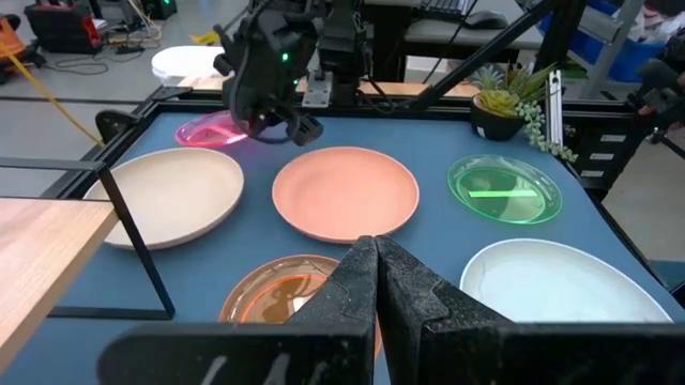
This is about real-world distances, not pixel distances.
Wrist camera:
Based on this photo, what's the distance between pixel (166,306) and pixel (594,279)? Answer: 17.4 inches
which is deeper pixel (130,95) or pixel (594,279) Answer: pixel (130,95)
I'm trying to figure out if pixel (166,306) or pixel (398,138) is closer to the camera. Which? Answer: pixel (166,306)
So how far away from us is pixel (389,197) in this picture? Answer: 19.0 inches
